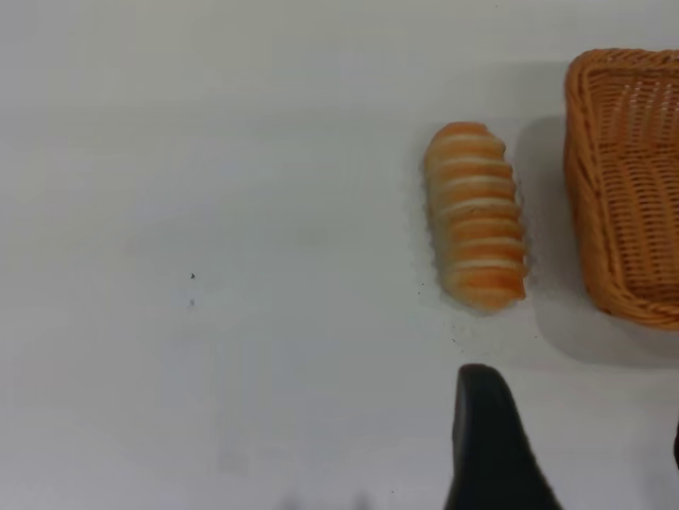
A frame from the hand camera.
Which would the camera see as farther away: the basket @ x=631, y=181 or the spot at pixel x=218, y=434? basket @ x=631, y=181
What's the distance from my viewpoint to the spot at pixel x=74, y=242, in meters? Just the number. 0.478
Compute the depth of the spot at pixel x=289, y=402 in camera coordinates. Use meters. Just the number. 0.445
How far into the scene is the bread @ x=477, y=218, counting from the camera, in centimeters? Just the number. 46.0
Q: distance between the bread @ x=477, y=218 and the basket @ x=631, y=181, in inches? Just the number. 5.5
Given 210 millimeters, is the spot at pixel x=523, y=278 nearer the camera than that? No
